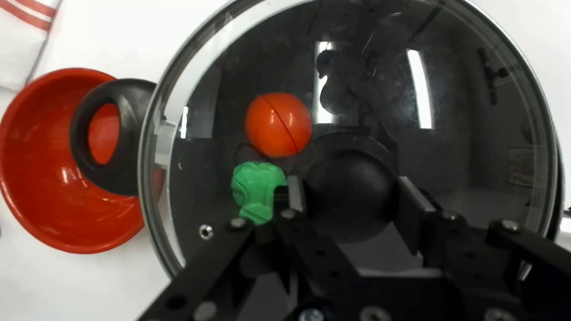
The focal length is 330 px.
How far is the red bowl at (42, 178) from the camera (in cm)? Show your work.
Actual size ≈ 15.8 cm
Edge pixels: (45, 74), (81, 253)
Size in pixels = √((81 - 45)² + (253 - 74)²) = 183 px
Depth = focal length × actual size / size in pixels = 330 × 15.8 / 183 = 28.5 cm
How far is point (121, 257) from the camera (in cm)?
34.4
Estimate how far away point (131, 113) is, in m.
0.225
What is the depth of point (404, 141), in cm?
20.7
